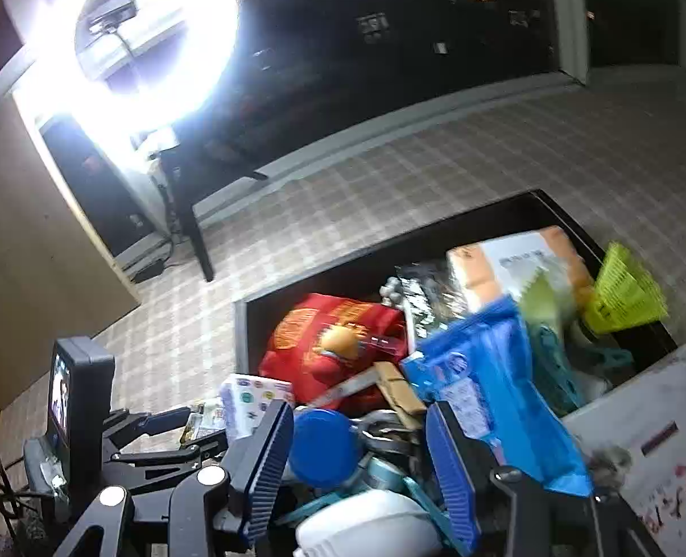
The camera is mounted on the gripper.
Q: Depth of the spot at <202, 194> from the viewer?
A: 23.5 in
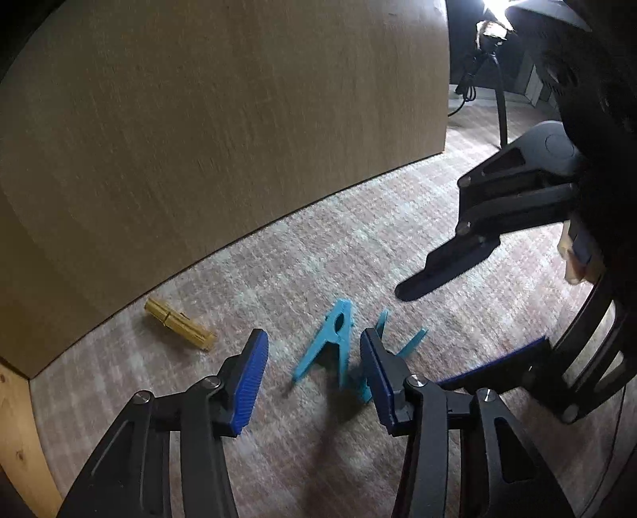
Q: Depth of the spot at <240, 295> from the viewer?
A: 5.9 in
